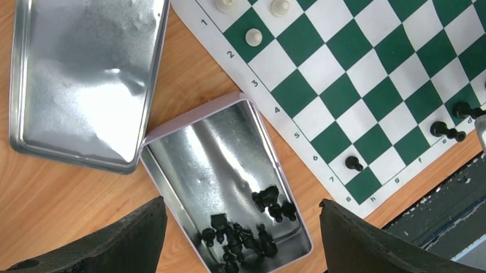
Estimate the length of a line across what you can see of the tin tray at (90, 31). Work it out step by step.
Actual size: about 12.5 cm
Edges: (10, 71), (155, 81)
Apparent size = sqrt((155 - 10)^2 + (81 - 71)^2) = 145 px
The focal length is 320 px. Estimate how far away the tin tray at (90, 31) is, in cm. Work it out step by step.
Distance from the camera = focal length * actual size / apparent size = 320 * 12.5 / 145 = 27.6 cm
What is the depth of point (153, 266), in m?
0.127
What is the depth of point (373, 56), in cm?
33.2
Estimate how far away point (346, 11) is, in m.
0.311
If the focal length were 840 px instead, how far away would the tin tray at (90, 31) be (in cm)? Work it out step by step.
Distance from the camera = focal length * actual size / apparent size = 840 * 12.5 / 145 = 72.4 cm
